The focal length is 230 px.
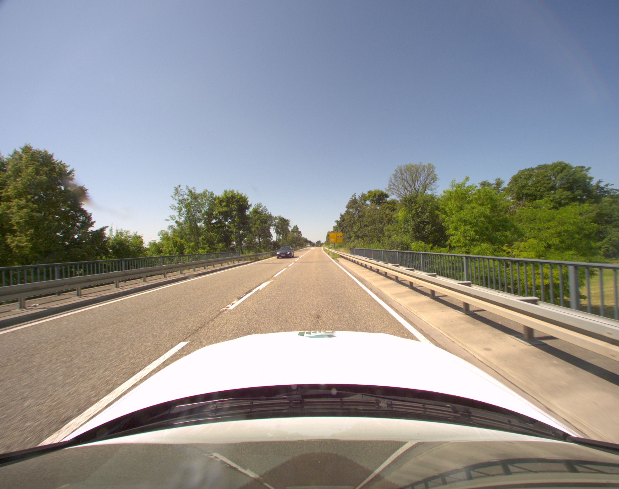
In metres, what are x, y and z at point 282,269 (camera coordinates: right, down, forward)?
(-1.97, 1.61, 14.35)

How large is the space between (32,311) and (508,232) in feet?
115

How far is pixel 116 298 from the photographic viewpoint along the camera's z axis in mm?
6899

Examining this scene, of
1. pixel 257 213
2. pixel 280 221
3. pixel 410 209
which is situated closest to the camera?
pixel 410 209

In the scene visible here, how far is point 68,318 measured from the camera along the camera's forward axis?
16.3 ft

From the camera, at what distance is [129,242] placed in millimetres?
19739

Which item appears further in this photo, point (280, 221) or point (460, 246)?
point (280, 221)

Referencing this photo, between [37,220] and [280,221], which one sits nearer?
[37,220]

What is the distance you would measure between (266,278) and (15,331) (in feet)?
23.1

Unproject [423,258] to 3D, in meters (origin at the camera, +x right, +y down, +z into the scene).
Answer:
(3.98, 0.56, 8.43)

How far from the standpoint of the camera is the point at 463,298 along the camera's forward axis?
4037 mm

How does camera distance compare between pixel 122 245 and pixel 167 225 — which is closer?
pixel 122 245

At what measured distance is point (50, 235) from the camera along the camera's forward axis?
1449 centimetres

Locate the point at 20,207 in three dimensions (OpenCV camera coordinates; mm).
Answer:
(-18121, -2184, 14288)

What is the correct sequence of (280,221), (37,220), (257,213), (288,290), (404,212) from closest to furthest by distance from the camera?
(288,290) < (37,220) < (404,212) < (257,213) < (280,221)

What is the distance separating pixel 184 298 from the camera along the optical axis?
22.0 ft

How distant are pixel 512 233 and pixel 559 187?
171 feet

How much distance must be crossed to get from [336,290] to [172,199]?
30158 millimetres

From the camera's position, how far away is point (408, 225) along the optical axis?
2471 centimetres

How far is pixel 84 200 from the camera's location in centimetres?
1849

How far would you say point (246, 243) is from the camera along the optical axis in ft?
180

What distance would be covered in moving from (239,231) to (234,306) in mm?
42800

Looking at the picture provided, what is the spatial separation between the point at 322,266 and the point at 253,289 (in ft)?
27.6
